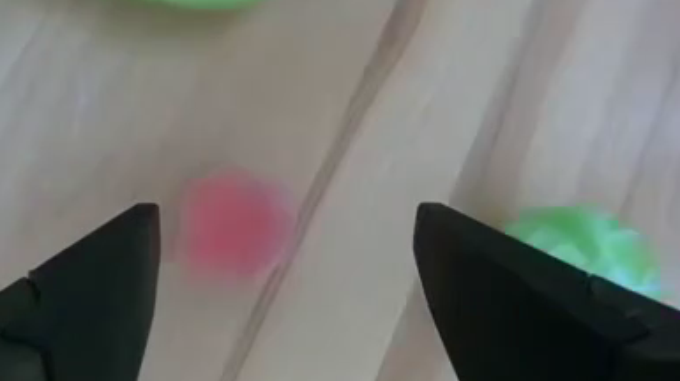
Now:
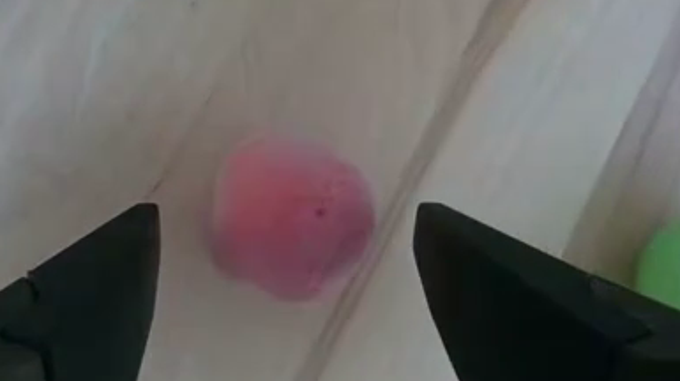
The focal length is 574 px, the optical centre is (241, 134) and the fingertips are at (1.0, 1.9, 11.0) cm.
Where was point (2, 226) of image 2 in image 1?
[14, 238]
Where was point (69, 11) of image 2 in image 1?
[60, 81]
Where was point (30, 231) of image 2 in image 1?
[34, 240]
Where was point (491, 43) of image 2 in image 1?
[367, 99]
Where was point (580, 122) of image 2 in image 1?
[438, 148]
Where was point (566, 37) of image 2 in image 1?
[421, 94]
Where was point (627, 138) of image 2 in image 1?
[474, 159]
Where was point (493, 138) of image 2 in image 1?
[375, 161]
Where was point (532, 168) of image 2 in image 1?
[406, 181]
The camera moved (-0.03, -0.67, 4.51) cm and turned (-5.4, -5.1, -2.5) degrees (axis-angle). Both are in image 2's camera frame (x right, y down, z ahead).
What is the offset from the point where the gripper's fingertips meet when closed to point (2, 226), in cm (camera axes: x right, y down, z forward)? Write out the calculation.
Same point in image 1: (14, 238)
Lens distortion: small
Corrected for the turn = (14, 238) rotated by (5.4, 5.1, 2.5) degrees = (71, 172)
Shift in x = 71 - 2 = 69 px
Pixels from centre = 71 - 241 = -170 px
Depth = (focal length * move right - pixels from centre * move ahead) / shift = (574 * (-0.03) - (-170) * 4.51) / 69 = (-17.22 - (-766.7)) / 69 = 749.48 / 69 = 10.9 cm
Right of the camera = (x - centre x) * depth / focal length = (2 - 241) * 10.9 / 574 = -4.5 cm
Down from the camera = (y - centre y) * depth / focal length = (226 - 134) * 10.9 / 574 = 1.7 cm
From the fingertips = (right, down, depth) - fingertips = (-4.5, 1.7, 10.9) - (1.0, 1.9, 11.0) = (-5.5, -0.2, -0.1) cm
Between the fingers? no
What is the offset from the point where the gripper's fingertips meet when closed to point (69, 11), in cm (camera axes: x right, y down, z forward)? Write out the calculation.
Same point in image 1: (60, 81)
Lens distortion: small
Corrected for the turn = (60, 81) rotated by (5.4, 5.1, 2.5) degrees = (116, 21)
Shift in x = 116 - 69 = 47 px
Pixels from centre = 116 - 241 = -125 px
Depth = (focal length * move right - pixels from centre * move ahead) / shift = (574 * (-0.03) - (-125) * 4.51) / 47 = (-17.22 - (-563.75)) / 47 = 546.53 / 47 = 11.6 cm
Right of the camera = (x - centre x) * depth / focal length = (69 - 241) * 11.6 / 574 = -3.5 cm
Down from the camera = (y - centre y) * depth / focal length = (11 - 134) * 11.6 / 574 = -2.5 cm
From the fingertips = (right, down, depth) - fingertips = (-3.5, -2.5, 11.6) - (1.0, 1.9, 11.0) = (-4.5, -4.4, 0.6) cm
Between the fingers? no
